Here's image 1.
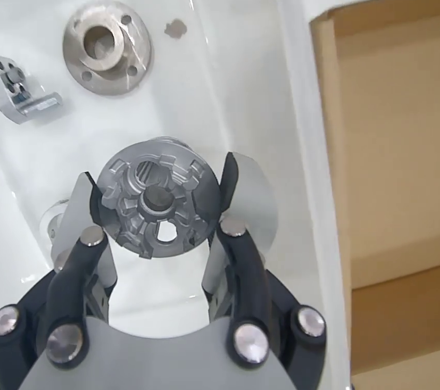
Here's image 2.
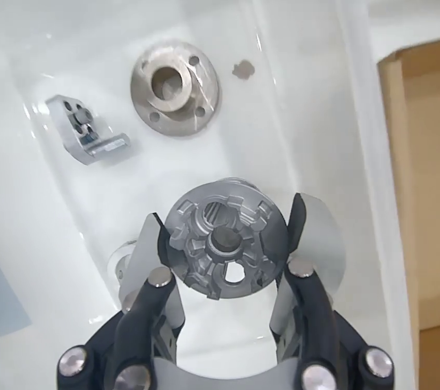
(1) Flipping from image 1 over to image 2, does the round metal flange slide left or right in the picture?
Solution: right
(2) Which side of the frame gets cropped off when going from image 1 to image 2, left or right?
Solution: right
